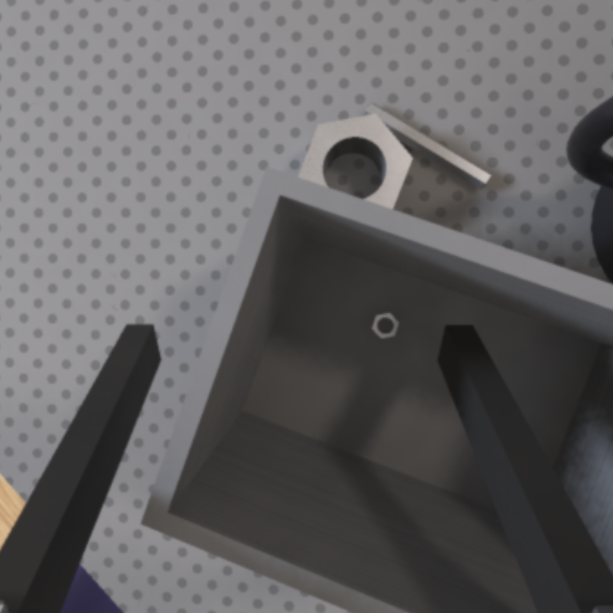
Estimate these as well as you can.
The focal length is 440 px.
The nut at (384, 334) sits 180 mm from the camera.
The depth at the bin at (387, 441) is 187 mm.
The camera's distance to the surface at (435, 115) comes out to 183 mm.
